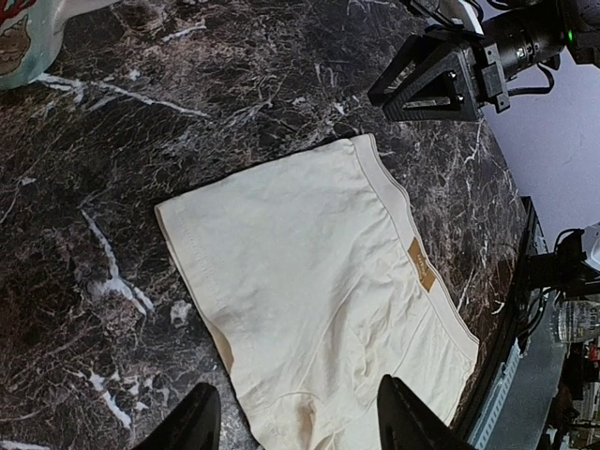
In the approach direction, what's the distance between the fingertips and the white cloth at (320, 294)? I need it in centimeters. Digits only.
13.2
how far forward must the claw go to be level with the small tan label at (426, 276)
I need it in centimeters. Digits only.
19.9
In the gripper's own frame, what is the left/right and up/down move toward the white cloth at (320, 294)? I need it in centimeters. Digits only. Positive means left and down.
(-1.8, 5.5)
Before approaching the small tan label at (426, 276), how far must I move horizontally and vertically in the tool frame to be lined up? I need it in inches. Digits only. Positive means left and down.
(-5.3, 3.3)
